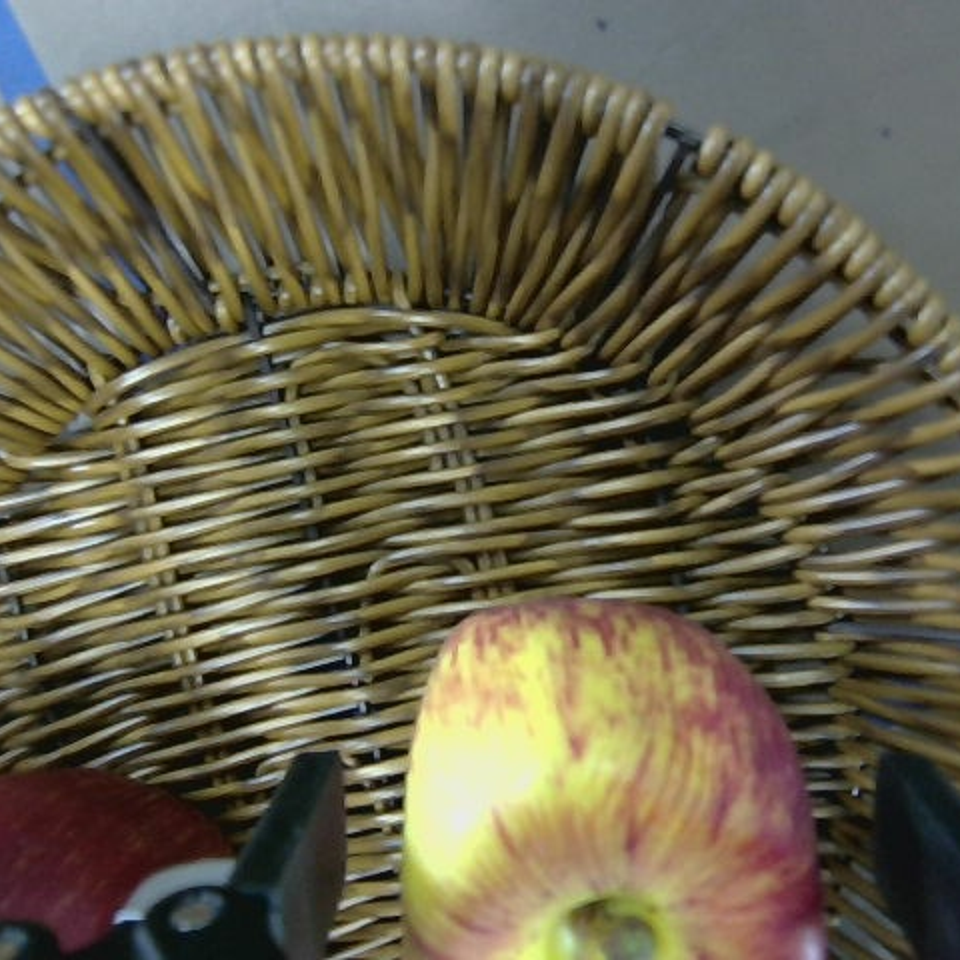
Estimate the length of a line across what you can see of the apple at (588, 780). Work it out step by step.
True size ≈ 5.4 cm
Edge pixels: (409, 780), (803, 780)
Size in pixels = 803 − 409 = 394 px
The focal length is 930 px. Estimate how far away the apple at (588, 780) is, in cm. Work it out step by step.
Depth = focal length × true size / size in pixels = 930 × 5.4 / 394 = 12.7 cm
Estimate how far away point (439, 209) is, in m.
0.157
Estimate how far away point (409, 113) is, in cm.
14.2
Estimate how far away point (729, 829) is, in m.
0.119
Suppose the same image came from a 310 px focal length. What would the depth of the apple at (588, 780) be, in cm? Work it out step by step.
Depth = focal length × true size / size in pixels = 310 × 5.4 / 394 = 4.2 cm
